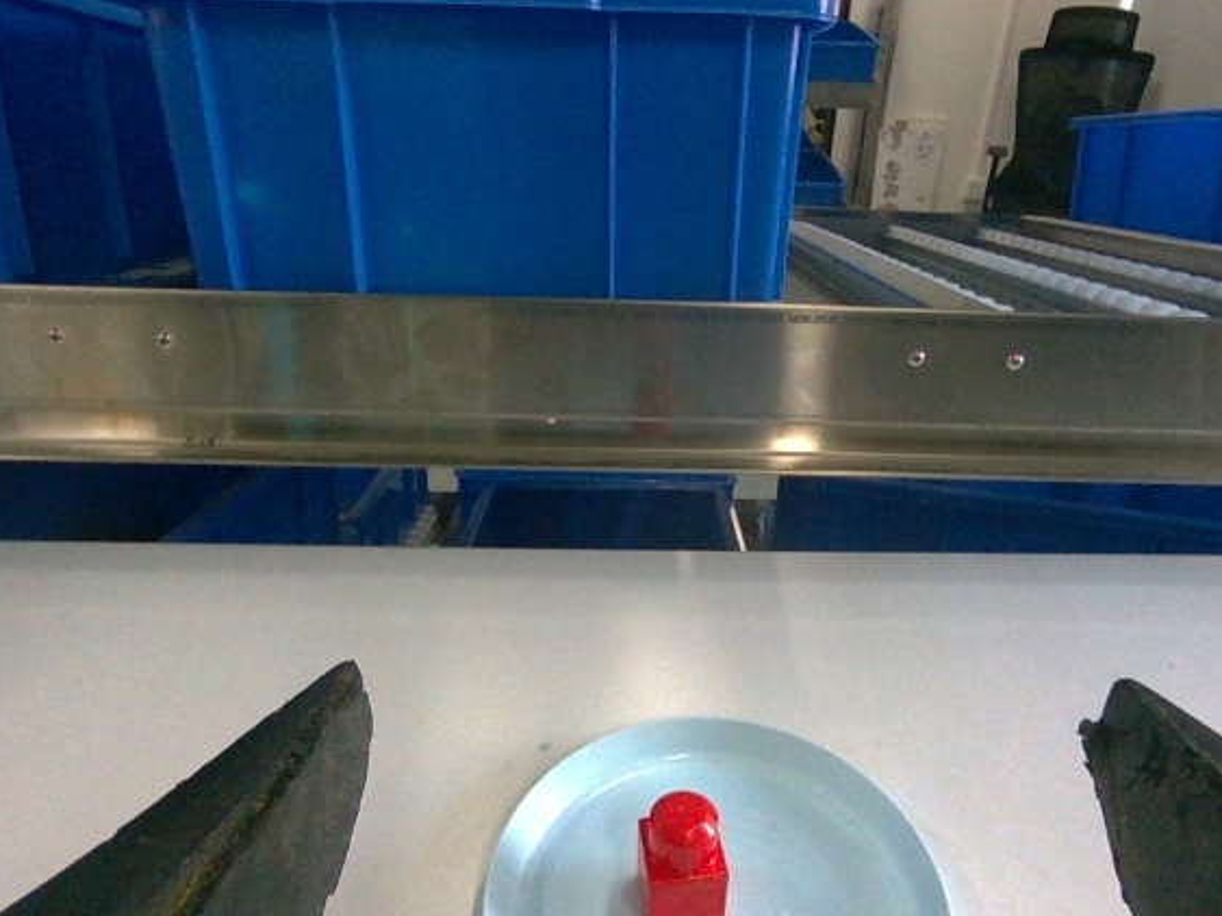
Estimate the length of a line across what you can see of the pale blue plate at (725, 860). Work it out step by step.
Actual span ≈ 17.9 cm
Edges: (493, 860), (930, 860)
Span in the image = 930 - 493 = 437 px
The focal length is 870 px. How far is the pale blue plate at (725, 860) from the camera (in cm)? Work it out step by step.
Distance = focal length × actual span / span in the image = 870 × 17.9 / 437 = 35.6 cm
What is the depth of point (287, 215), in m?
0.451
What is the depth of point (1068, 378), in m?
0.495
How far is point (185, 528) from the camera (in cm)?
70.8
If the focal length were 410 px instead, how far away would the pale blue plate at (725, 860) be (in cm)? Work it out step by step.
Distance = focal length × actual span / span in the image = 410 × 17.9 / 437 = 16.8 cm
